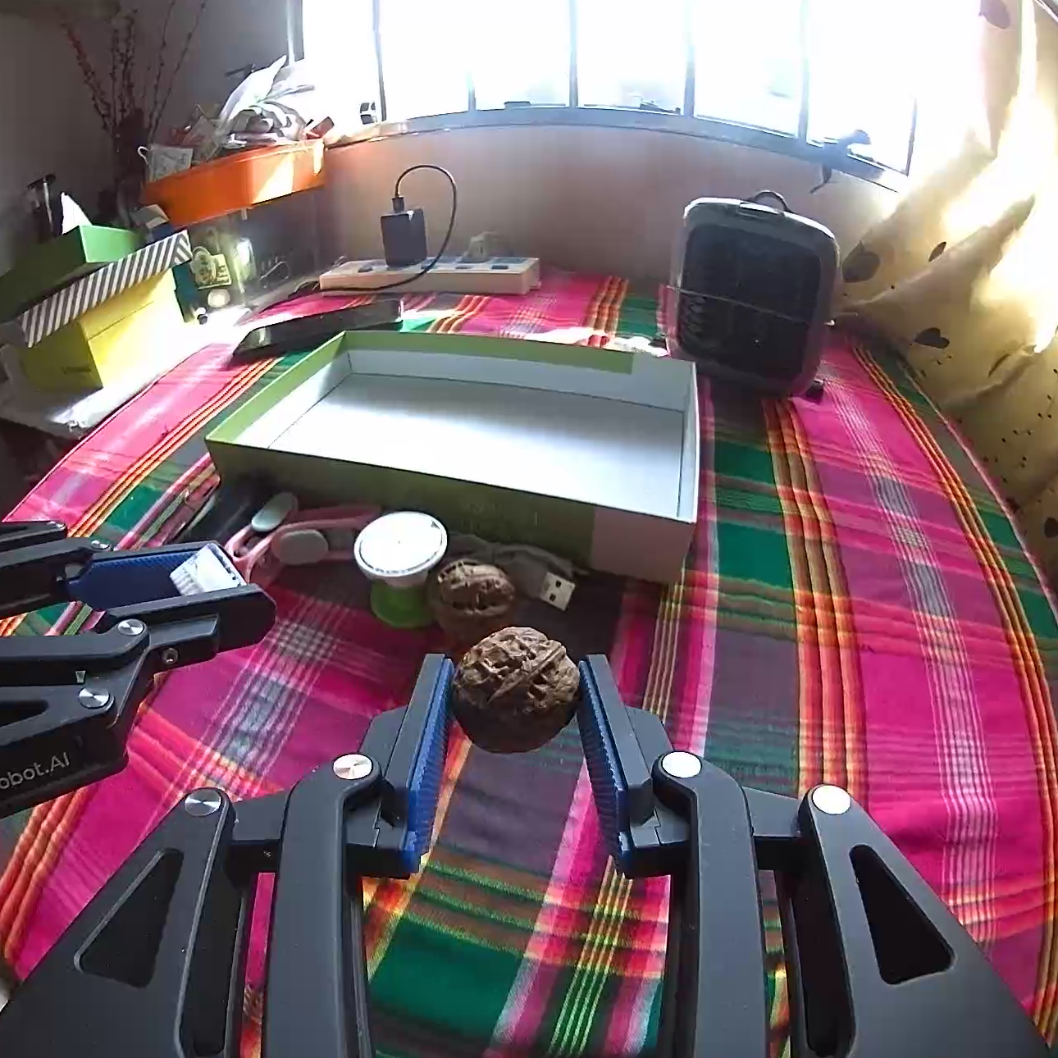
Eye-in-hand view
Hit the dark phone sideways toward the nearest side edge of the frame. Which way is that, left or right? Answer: left
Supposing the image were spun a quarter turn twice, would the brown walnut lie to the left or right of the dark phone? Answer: left
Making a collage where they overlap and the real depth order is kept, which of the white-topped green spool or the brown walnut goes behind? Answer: the white-topped green spool
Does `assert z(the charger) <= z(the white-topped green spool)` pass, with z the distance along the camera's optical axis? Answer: no
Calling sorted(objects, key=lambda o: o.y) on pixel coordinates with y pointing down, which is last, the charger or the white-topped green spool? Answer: the white-topped green spool
